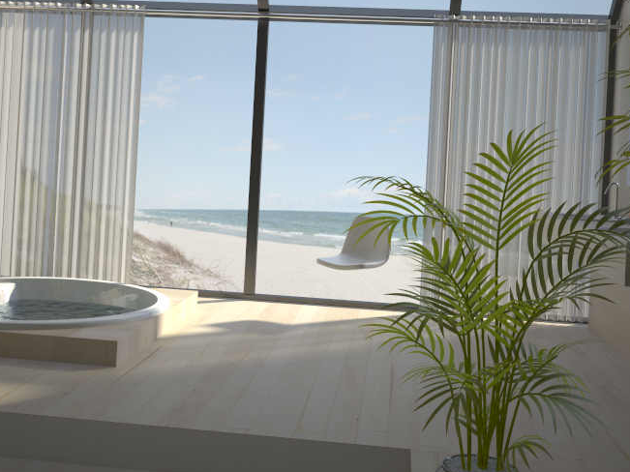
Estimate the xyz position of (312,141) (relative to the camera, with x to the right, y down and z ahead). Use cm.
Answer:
(-6, -181, 1638)

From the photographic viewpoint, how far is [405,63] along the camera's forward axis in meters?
16.1

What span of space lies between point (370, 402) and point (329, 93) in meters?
13.0

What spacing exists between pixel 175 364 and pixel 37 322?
0.73 m

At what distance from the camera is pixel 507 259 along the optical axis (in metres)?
5.96

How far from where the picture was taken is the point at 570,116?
5.88m

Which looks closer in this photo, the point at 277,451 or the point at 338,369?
the point at 277,451

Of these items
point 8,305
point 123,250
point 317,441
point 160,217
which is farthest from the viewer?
point 160,217

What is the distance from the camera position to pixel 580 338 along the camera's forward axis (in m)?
5.56

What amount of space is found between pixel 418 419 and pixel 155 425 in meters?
1.07

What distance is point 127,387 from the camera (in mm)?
3820

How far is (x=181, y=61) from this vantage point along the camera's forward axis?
626 inches

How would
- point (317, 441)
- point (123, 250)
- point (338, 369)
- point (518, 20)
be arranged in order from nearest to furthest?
point (317, 441) → point (338, 369) → point (518, 20) → point (123, 250)

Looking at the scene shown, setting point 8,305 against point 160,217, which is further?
point 160,217

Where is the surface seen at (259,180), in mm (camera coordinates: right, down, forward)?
(-402, -406, 6228)

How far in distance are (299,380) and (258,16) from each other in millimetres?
2947

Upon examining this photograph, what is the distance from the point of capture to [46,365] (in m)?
4.12

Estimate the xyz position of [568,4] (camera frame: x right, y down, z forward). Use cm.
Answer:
(461, -420, 1534)

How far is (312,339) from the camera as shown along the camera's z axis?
503cm

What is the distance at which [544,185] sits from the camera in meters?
5.95

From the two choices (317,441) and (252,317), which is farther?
(252,317)

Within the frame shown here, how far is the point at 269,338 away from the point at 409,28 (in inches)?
477

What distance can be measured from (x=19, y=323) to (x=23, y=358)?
180 mm
